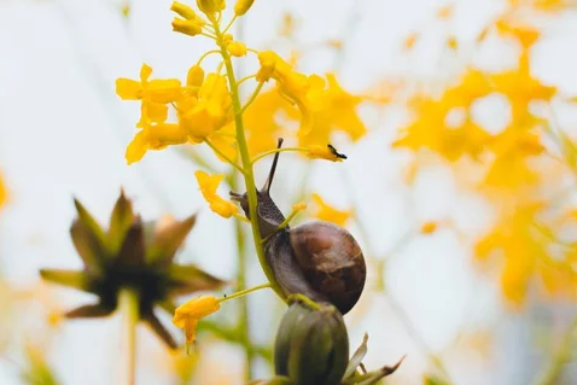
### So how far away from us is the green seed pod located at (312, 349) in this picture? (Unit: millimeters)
256 mm

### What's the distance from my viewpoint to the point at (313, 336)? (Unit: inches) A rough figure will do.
10 in

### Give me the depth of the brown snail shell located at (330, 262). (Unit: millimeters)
261 mm

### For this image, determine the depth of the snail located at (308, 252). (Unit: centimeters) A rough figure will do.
26 cm

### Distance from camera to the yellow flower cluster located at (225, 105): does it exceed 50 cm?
no

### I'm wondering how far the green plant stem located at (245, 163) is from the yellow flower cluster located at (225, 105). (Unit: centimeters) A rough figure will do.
2 cm

